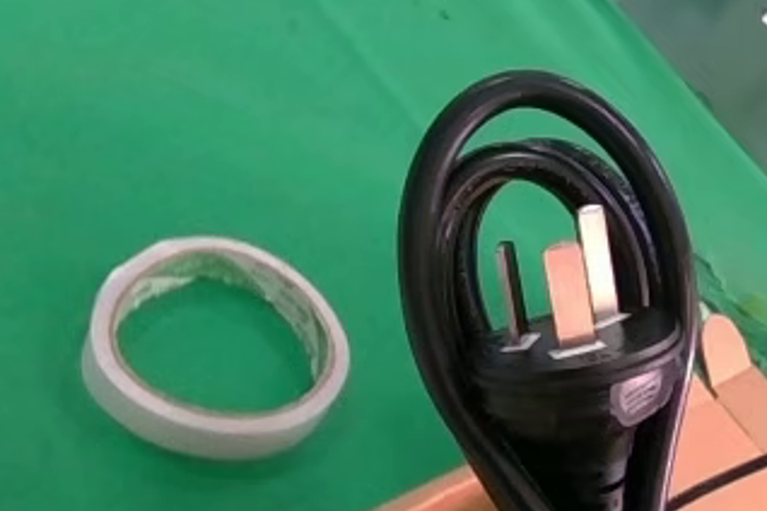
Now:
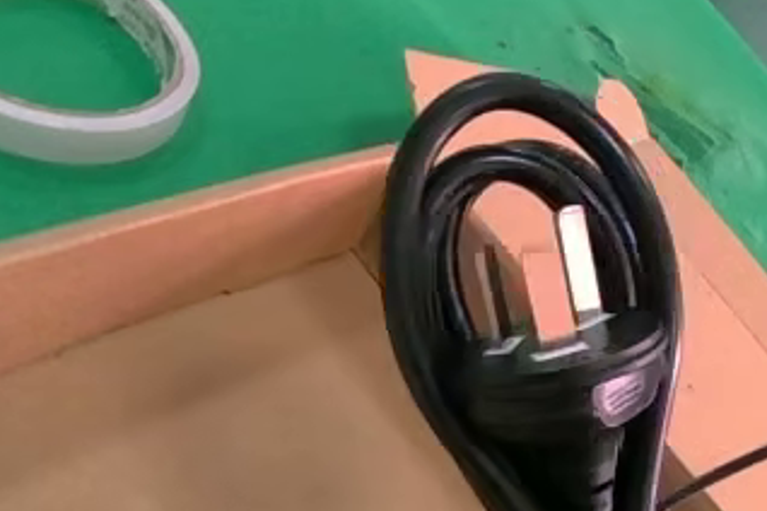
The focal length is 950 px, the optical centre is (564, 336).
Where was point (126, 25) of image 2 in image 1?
[280, 308]
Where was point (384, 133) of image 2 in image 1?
hidden
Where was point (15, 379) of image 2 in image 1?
out of view
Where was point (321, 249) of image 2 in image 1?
out of view
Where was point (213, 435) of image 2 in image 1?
out of view
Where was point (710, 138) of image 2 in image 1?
out of view
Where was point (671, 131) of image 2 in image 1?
out of view
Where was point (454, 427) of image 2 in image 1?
on the gripper
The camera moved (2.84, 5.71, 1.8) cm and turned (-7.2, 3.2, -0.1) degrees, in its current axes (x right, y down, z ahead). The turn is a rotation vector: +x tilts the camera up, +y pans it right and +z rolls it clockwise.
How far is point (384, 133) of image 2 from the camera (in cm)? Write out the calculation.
Same point in image 1: hidden, so can't triangulate
Depth by eye ≈ 39.7 cm
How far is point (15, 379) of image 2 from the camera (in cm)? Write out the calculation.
Same point in image 1: out of view, so can't triangulate
Depth by eye ≈ 25.2 cm
